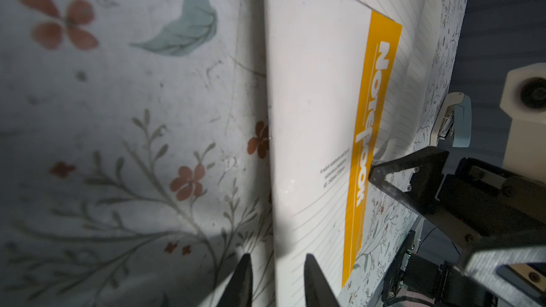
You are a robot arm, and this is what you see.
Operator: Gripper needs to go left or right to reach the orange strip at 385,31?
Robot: I'd say right.
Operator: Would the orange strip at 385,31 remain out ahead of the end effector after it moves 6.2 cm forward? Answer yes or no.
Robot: Yes
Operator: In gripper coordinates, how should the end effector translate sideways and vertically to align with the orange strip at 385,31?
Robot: You'd move 7.8 cm to the right and 9.1 cm up.
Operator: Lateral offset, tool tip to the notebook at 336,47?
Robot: Around 3.0 cm to the right.
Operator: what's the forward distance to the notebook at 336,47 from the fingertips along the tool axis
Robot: Close to 5.3 cm.
